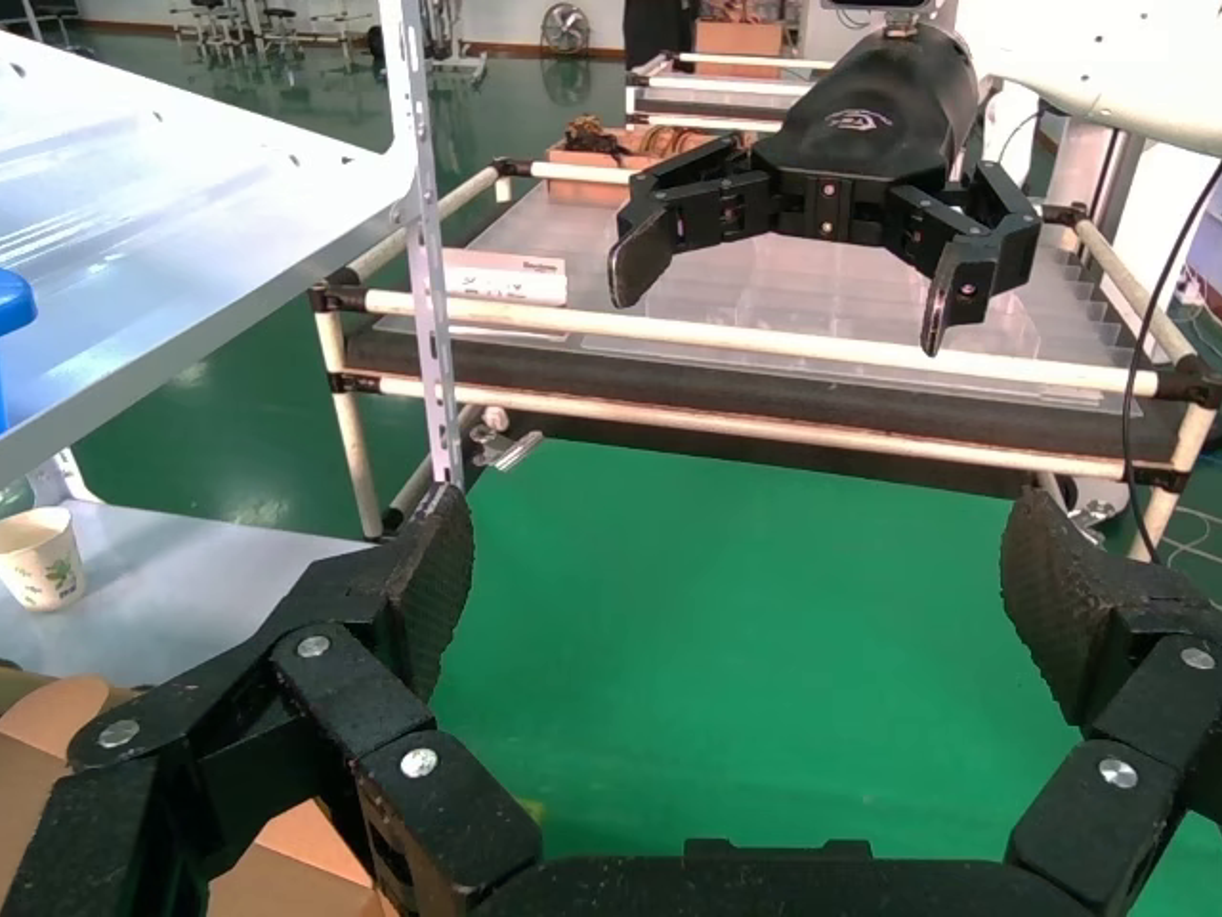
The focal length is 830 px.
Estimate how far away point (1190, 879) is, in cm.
48.3
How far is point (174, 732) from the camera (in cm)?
9.2
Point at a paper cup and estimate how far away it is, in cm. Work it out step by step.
Location: (29, 543)
Edges: (18, 515), (42, 609)
Size in the image = √((42 − 18)² + (609 − 515)²) = 97 px
Physical size ≈ 9.0 cm
Distance from the camera = focal length × physical size / size in the image = 830 × 9.0 / 97 = 77.0 cm
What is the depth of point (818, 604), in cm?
66.4
